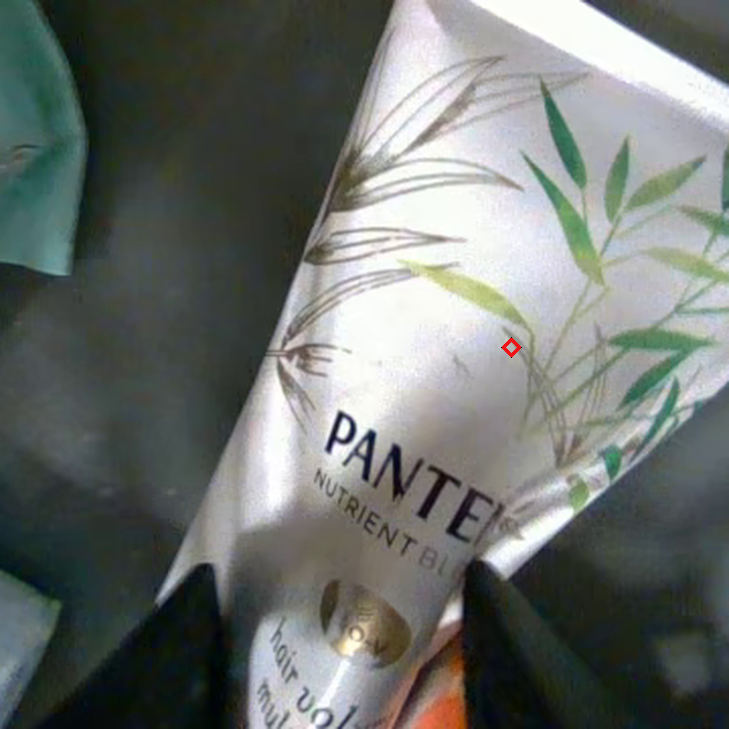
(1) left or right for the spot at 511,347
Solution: I'm going with right.
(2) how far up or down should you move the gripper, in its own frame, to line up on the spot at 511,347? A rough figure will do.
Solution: It's 0.03 m up.
